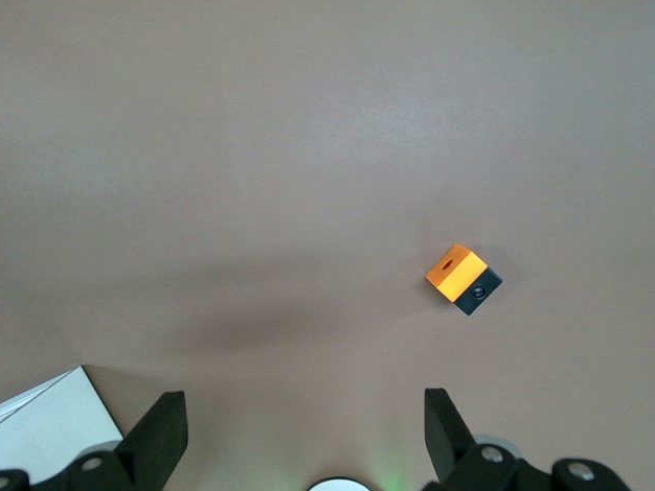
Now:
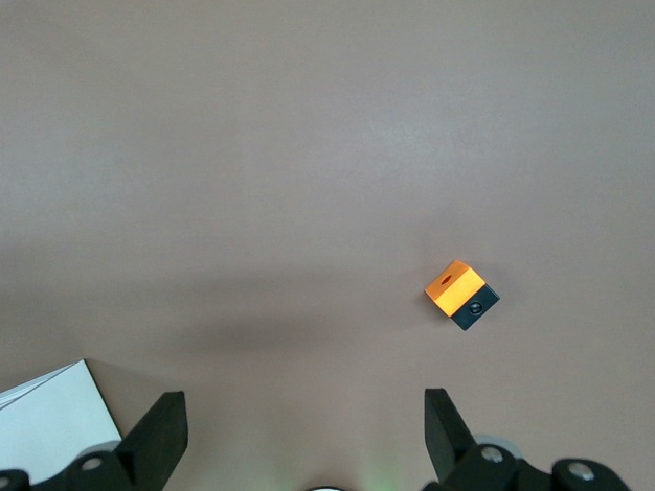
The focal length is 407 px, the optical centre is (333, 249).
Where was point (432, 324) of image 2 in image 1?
[435, 310]
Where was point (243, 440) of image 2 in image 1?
[249, 436]
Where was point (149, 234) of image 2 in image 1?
[140, 233]
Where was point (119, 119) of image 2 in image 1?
[102, 116]
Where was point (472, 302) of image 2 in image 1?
[475, 286]
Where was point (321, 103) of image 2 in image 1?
[311, 90]
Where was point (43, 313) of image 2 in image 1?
[36, 320]
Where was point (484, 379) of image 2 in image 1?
[489, 363]
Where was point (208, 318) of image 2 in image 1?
[207, 316]
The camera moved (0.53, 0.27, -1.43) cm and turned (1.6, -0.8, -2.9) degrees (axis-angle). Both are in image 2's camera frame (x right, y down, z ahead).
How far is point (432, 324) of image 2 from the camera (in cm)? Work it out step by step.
Match in image 1: (435, 310)
Lens distortion: small
With the camera's turn undone = (435, 310) rotated by (-1.6, 0.8, 2.9) degrees = (438, 327)
Shift in x = 438 - 432 = 6 px, too small to triangulate
Estimated depth: about 66.1 cm
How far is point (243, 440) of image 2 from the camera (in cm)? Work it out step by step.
Match in image 1: (249, 436)
Lens distortion: small
With the camera's turn undone = (249, 436) rotated by (-1.6, 0.8, 2.9) degrees = (244, 445)
Shift in y = 445 - 440 = 5 px, too small to triangulate
Estimated depth: about 70.1 cm
